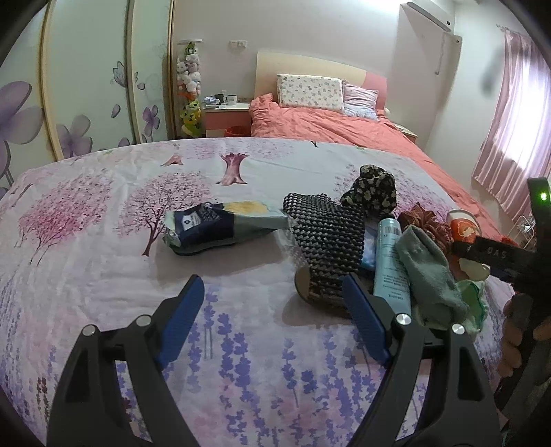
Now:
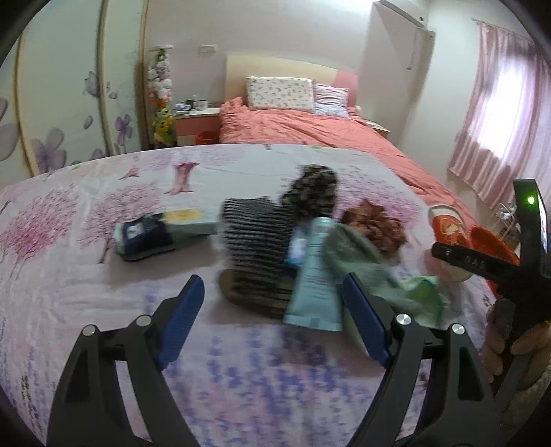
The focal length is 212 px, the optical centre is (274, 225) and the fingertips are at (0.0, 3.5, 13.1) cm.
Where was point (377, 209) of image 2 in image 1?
[428, 214]
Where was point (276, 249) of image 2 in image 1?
[349, 248]
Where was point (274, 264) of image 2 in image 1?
[349, 263]
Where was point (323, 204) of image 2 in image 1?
[385, 205]
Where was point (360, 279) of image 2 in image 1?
[431, 279]
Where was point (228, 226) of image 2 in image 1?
[294, 221]
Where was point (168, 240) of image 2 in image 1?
[230, 233]
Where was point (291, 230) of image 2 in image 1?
[361, 230]
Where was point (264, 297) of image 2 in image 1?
[339, 297]
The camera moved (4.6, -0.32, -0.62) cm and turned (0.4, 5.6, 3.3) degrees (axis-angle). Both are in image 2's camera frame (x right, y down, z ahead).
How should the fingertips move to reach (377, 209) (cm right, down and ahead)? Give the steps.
Match in image 1: (428, 214)
Lens distortion: too large to triangulate
Depth by eye: about 24.7 cm
Right of the camera: about 13.1 cm
Down from the camera: about -1.9 cm
From the fingertips = (right, down, depth) - fingertips = (13.1, -1.9, 24.7) - (0.0, 3.5, 13.1) = (13.1, -5.4, 11.6) cm
Between the fingers? no
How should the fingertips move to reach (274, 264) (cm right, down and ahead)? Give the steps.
Match in image 1: (349, 263)
Lens distortion: too large to triangulate
Depth by eye: about 17.2 cm
Right of the camera = (x - centre x) * depth / focal length = (274 - 274) * 17.2 / 212 = 0.0 cm
Down from the camera = (y - centre y) * depth / focal length = (264 - 225) * 17.2 / 212 = 3.2 cm
From the fingertips = (right, down, depth) - fingertips = (0.0, 3.2, 17.2) - (0.0, 3.5, 13.1) = (0.0, -0.3, 4.1) cm
Between the fingers? no
